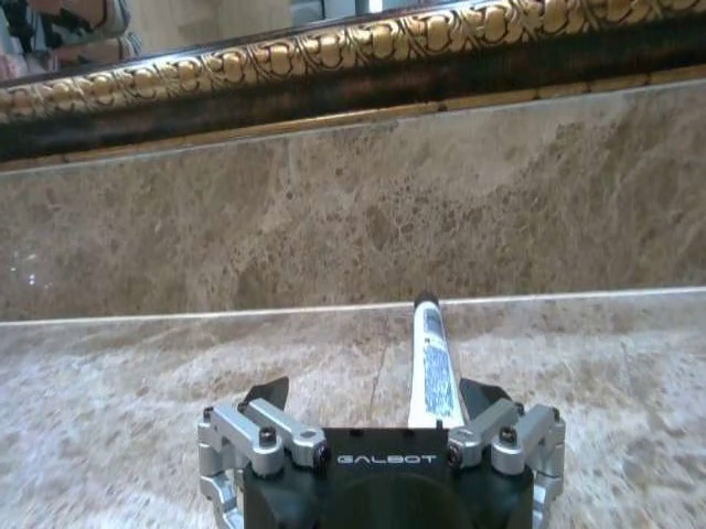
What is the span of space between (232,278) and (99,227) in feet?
0.450

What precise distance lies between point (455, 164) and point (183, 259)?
10.20 inches

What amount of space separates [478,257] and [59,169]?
393 mm

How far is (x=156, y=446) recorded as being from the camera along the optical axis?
0.751 feet

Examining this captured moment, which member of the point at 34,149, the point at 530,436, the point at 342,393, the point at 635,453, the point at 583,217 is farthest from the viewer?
the point at 34,149

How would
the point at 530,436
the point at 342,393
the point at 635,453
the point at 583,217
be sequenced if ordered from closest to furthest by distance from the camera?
the point at 530,436
the point at 635,453
the point at 342,393
the point at 583,217

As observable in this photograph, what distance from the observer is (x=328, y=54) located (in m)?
0.269

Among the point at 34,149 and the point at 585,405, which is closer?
the point at 585,405

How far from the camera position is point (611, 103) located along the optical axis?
0.264 m

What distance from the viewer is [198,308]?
14.15 inches

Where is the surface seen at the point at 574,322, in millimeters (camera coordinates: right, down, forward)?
(169, 29, 278)

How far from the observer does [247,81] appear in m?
0.284

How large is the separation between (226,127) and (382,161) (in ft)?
0.445

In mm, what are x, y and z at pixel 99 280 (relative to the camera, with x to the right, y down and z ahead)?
(-263, 6, 367)

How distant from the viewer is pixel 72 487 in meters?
0.211

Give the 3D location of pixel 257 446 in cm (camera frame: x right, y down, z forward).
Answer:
(-3.3, 4.4, 12.2)

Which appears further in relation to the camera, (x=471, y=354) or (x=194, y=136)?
(x=194, y=136)

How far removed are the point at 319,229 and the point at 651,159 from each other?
0.264m

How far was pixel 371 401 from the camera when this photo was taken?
23.8cm

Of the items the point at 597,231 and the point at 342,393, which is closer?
the point at 342,393

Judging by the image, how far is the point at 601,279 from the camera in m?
0.300

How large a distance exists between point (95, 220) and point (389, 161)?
288 mm

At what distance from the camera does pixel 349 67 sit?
0.273 meters
